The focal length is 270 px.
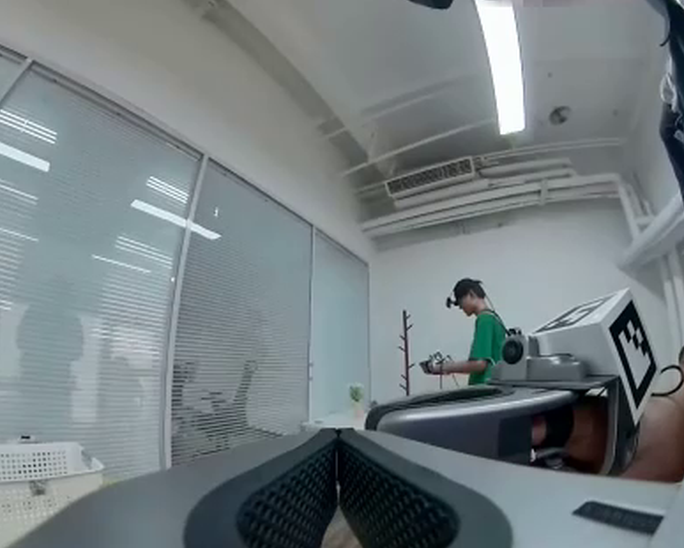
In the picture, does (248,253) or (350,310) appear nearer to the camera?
(248,253)

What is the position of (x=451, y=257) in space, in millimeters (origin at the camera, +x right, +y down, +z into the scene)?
(1225, -199, 2874)

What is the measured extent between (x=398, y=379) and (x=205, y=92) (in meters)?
2.977

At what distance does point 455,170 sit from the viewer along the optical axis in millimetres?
2331

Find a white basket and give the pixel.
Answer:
(29,464)

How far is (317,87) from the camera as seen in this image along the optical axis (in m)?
2.023

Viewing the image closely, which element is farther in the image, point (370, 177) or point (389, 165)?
point (370, 177)

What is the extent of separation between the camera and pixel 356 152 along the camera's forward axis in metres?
2.952

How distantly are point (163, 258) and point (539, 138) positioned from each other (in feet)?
11.020

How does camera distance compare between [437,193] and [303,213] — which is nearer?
[303,213]

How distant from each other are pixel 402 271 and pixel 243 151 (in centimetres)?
209.1

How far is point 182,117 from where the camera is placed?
1316mm

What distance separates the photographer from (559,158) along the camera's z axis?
2100 millimetres

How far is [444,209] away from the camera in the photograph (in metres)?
2.670

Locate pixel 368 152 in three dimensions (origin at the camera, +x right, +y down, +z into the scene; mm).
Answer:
(270, -1235, 2607)

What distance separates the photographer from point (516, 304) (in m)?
2.412

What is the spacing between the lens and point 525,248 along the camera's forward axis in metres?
2.540

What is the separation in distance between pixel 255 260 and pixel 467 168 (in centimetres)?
201.6
